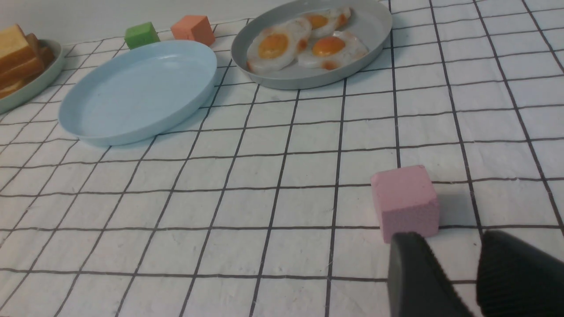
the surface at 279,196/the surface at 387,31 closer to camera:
the surface at 279,196
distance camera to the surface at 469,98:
349 millimeters
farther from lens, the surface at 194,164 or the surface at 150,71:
the surface at 150,71
